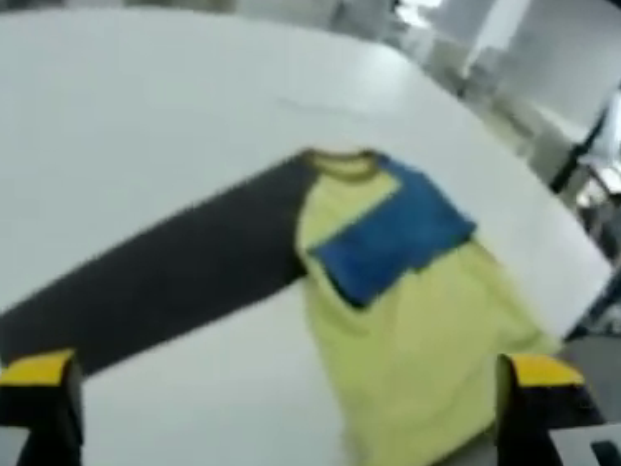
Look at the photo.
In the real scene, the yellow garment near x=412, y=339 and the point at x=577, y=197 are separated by 116.7 inches, point to point.
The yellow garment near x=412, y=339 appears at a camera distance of 13.7 inches.
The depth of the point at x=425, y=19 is 164.1 inches.
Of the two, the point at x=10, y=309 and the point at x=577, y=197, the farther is the point at x=577, y=197.
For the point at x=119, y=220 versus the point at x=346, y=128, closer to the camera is the point at x=119, y=220.
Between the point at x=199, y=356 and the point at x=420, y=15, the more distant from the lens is the point at x=420, y=15.
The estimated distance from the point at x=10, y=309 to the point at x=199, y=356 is 7.0 inches.
